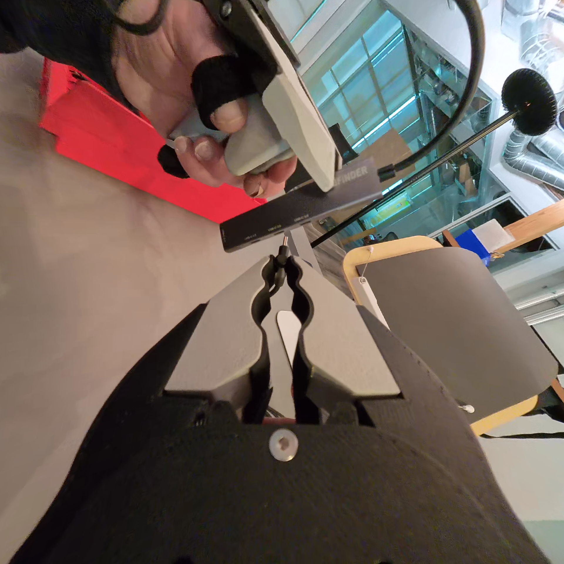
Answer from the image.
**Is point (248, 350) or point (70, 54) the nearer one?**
Point (248, 350).

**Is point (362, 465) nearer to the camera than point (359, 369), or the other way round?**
Point (362, 465).

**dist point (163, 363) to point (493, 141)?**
437.0 centimeters.

